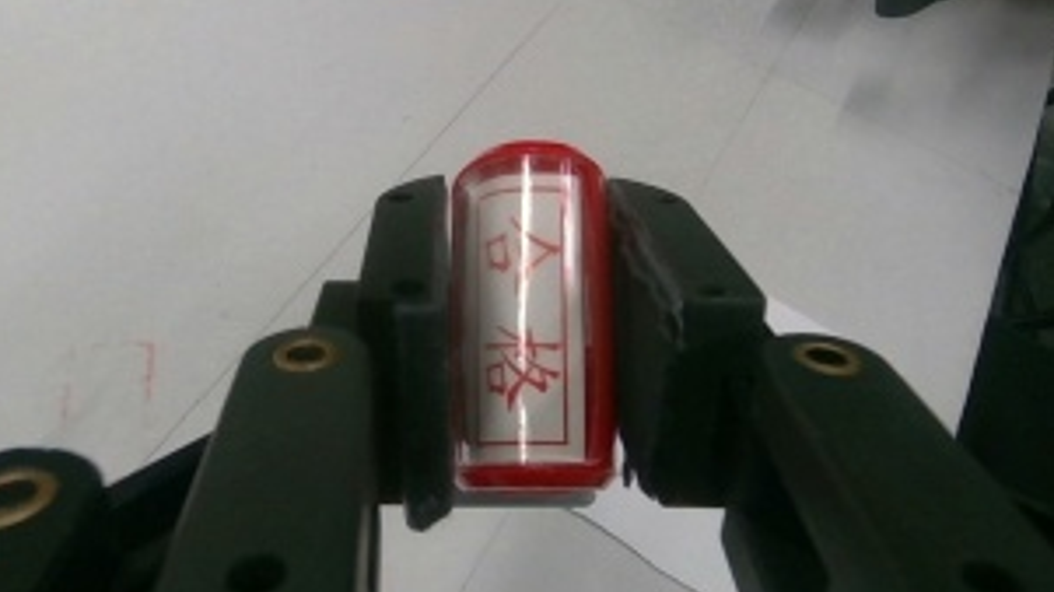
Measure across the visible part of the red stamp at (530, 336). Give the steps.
Real span ≈ 4.9 cm
Edge pixels: (530, 141), (530, 499)
Span in the image = 499 − 141 = 358 px
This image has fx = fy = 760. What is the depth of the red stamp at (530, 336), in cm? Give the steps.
Depth = focal length × real span ÷ span in the image = 760 × 4.9 ÷ 358 = 10.4 cm
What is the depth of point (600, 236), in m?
0.106
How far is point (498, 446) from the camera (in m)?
0.099
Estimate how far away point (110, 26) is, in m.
0.290
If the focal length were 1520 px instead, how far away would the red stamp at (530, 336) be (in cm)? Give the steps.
Depth = focal length × real span ÷ span in the image = 1520 × 4.9 ÷ 358 = 20.8 cm
